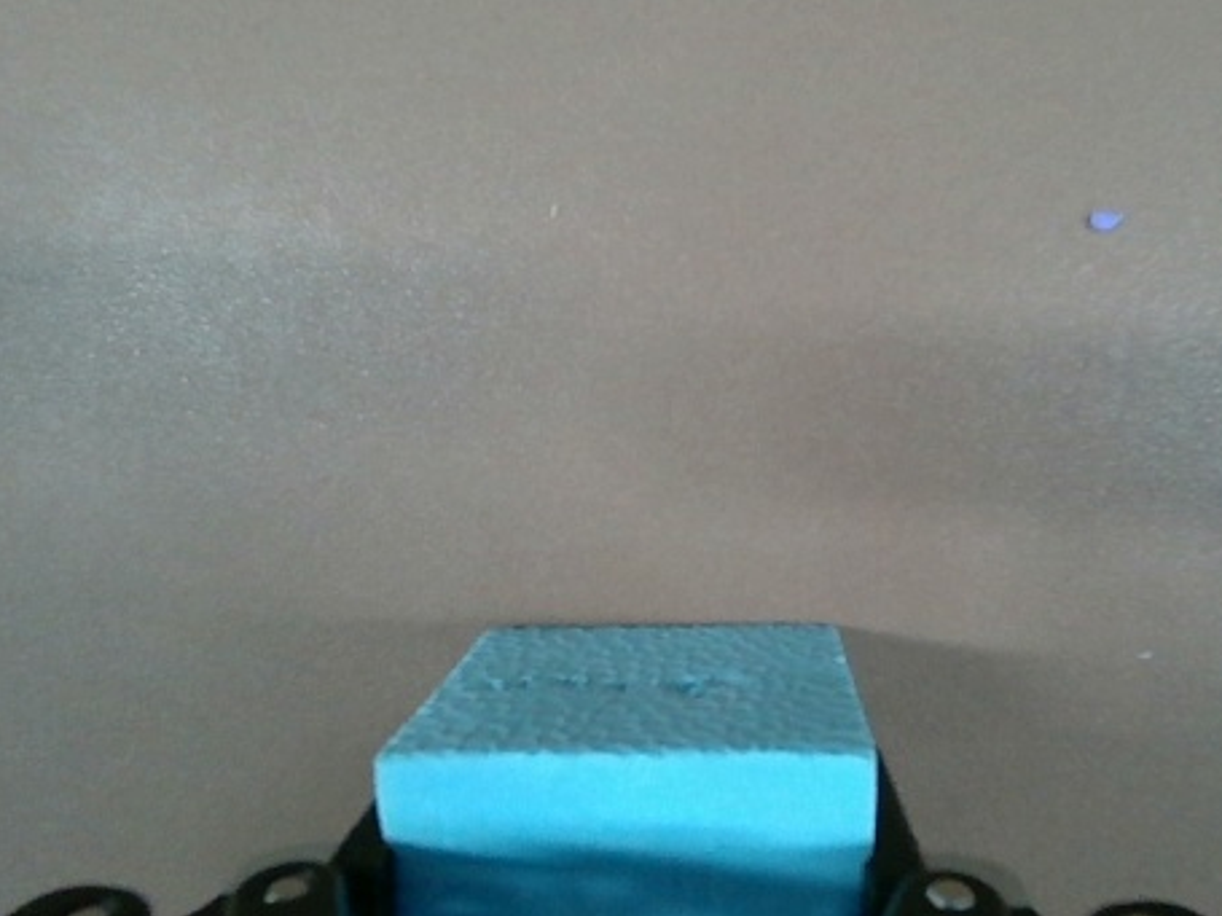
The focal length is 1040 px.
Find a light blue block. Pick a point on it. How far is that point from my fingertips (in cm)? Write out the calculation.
Where the fingertips would meet: pixel (646, 826), depth ~ 16.4 cm
Light blue block: pixel (629, 812), depth ~ 12.3 cm
Forward = object depth - fingertip depth = 12.3 - 16.4 = -4.1 cm
Right of the fingertips ~ 0.1 cm
Down from the fingertips ~ -1.7 cm
Distance = sqrt(forward**2 + right**2 + down**2) = sqrt((-4.1)**2 + 0.1**2 + (-1.7)**2) = 4.4 cm
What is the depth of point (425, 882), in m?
0.125
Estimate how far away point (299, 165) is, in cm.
17.3
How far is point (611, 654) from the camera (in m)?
0.162
